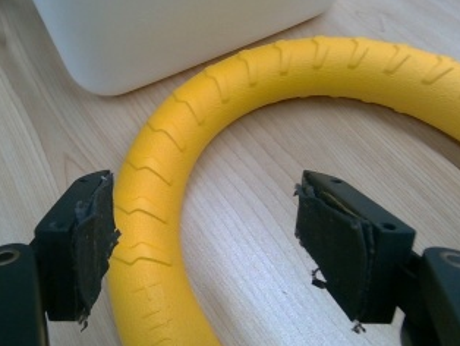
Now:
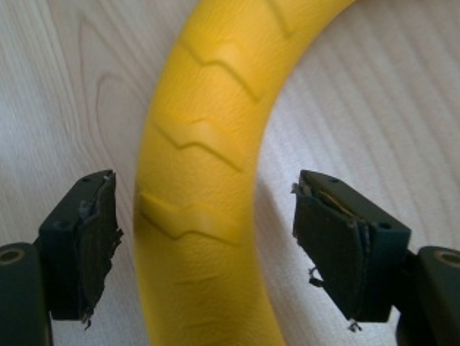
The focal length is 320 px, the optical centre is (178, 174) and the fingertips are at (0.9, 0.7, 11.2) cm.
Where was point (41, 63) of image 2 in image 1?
[40, 186]
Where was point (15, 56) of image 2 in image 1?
[22, 184]
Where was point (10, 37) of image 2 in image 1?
[19, 173]
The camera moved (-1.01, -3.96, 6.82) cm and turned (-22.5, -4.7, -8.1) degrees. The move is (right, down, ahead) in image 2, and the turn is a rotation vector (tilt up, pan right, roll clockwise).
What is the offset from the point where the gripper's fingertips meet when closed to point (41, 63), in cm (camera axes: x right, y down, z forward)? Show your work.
In image 1: (40, 186)
Lens distortion: small
With the camera's turn undone = (40, 186) rotated by (22.5, 4.7, 8.1) degrees = (70, 38)
Disparity in x = 70 - 41 = 29 px
Pixels from centre = 70 - 178 = -108 px
Depth = (focal length * move right - pixels from centre * move ahead) / disparity = (320 * (-1.01) - (-108) * 6.82) / 29 = (-323.2 - (-736.56)) / 29 = 413.36 / 29 = 14.3 cm
Right of the camera = (x - centre x) * depth / focal length = (41 - 178) * 14.3 / 320 = -6.1 cm
Down from the camera = (y - centre y) * depth / focal length = (63 - 174) * 14.3 / 320 = -5.0 cm
Offset = (right, down, depth) - fingertips = (-6.1, -5.0, 14.3) - (0.9, 0.7, 11.2) = (-7.0, -5.7, 3.1) cm
Between the fingers? no
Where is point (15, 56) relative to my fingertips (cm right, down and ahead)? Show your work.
In image 1: (22, 184)
Lens distortion: small
With the camera's turn undone = (22, 184) rotated by (22.5, 4.7, 8.1) degrees = (52, 33)
Disparity in x = 52 - 15 = 37 px
Pixels from centre = 52 - 178 = -126 px
Depth = (focal length * move right - pixels from centre * move ahead) / disparity = (320 * (-1.01) - (-126) * 6.82) / 37 = (-323.2 - (-859.32)) / 37 = 536.12 / 37 = 14.5 cm
Right of the camera = (x - centre x) * depth / focal length = (15 - 178) * 14.5 / 320 = -7.4 cm
Down from the camera = (y - centre y) * depth / focal length = (56 - 174) * 14.5 / 320 = -5.3 cm
Offset = (right, down, depth) - fingertips = (-7.4, -5.3, 14.5) - (0.9, 0.7, 11.2) = (-8.3, -6.0, 3.3) cm
Between the fingers? no
